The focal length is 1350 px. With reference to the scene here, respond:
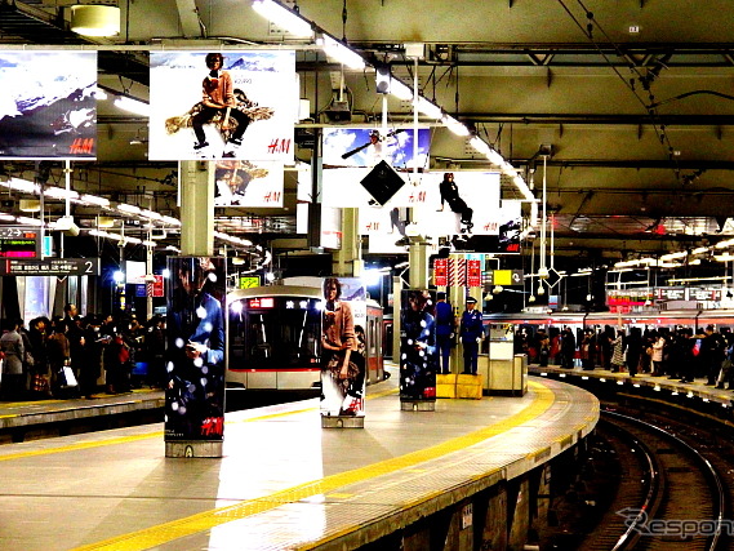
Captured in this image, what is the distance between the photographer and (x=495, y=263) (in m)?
61.2

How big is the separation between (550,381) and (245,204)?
22.7m

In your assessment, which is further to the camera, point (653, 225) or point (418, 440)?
point (653, 225)

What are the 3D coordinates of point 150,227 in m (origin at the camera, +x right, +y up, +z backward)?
(-5.72, 1.26, -35.55)

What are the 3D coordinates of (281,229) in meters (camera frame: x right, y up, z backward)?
(-2.82, 1.54, -44.57)

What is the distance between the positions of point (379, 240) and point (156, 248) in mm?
30349

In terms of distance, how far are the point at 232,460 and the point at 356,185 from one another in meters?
6.79

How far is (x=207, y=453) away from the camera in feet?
45.6

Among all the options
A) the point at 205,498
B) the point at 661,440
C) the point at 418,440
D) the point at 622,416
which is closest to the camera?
the point at 205,498

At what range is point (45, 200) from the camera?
33.9 meters

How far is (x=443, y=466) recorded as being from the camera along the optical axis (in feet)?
43.4

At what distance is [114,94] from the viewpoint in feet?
60.4

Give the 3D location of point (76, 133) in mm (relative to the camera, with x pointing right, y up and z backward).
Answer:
(-2945, 1440, -13658)

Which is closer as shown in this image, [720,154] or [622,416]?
[720,154]

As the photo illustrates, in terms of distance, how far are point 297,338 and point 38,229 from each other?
600cm

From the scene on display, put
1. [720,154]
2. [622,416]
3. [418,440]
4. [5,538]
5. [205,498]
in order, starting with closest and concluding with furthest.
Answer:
[5,538] → [205,498] → [418,440] → [720,154] → [622,416]

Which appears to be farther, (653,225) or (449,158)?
(653,225)

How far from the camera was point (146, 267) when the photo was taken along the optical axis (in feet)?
141

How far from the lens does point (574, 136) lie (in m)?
26.3

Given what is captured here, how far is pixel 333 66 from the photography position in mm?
20096

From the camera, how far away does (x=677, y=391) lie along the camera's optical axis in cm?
3610

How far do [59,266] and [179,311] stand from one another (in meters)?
15.3

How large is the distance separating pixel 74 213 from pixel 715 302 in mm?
24446
